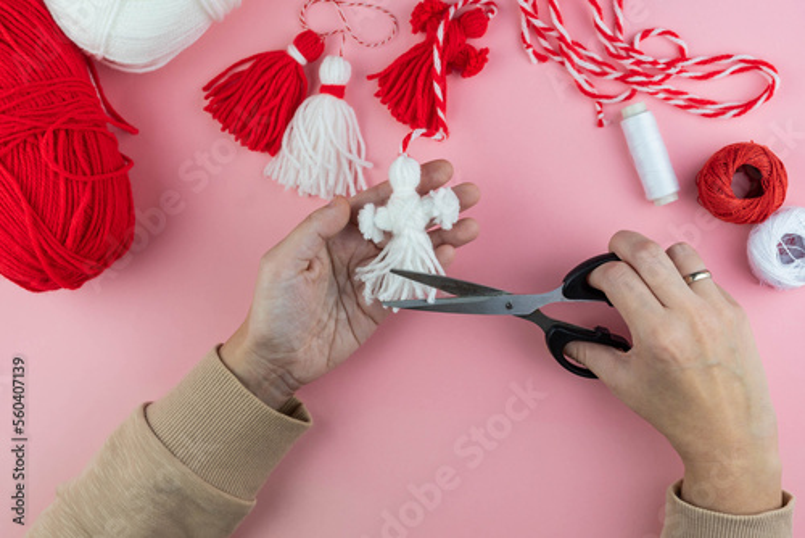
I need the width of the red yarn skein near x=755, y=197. 5.8 centimetres
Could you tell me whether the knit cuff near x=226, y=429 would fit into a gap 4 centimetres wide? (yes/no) No
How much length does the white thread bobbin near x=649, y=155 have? 6.7 centimetres
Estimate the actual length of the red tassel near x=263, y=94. 9.0 centimetres
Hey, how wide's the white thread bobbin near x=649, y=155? 2.2 centimetres
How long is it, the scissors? 15.2 centimetres
